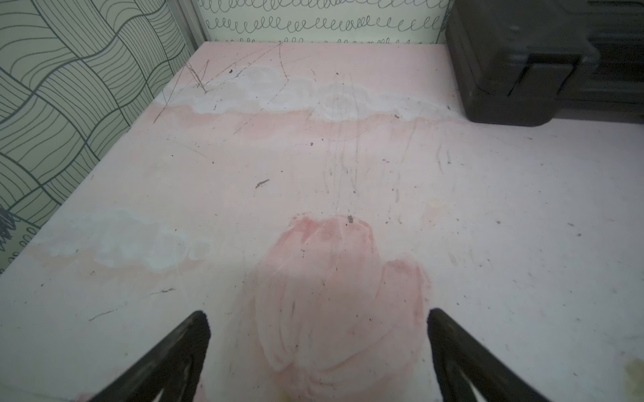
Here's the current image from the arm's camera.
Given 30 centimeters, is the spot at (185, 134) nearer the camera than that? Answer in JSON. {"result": true}
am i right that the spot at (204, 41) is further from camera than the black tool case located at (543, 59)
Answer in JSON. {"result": true}
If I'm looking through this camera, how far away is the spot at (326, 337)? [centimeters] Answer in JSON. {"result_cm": 13.3}
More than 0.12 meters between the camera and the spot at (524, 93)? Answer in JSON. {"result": true}
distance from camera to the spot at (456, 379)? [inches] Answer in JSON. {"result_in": 3.2}
